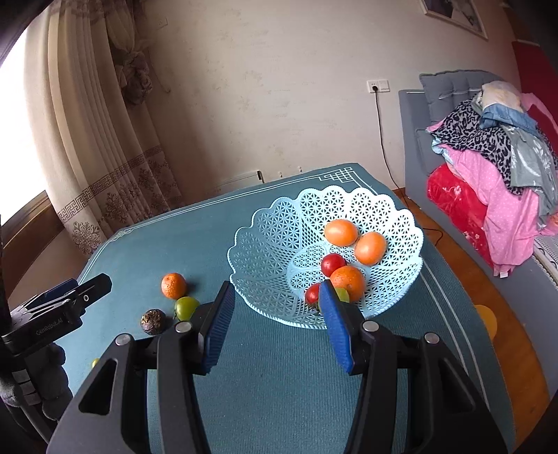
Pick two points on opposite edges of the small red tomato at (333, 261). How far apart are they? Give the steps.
True span ≈ 2.8 cm
Edge pixels: (321, 270), (342, 256)
Span in the image = √((342 − 321)² + (270 − 256)²) = 25 px
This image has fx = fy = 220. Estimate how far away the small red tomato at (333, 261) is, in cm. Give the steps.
Distance = focal length × true span ÷ span in the image = 220 × 2.8 ÷ 25 = 24.6 cm
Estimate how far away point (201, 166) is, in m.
1.39
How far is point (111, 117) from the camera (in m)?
0.74
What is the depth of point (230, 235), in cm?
38.9
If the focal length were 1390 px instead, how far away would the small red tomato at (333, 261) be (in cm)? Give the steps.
Distance = focal length × true span ÷ span in the image = 1390 × 2.8 ÷ 25 = 155.7 cm
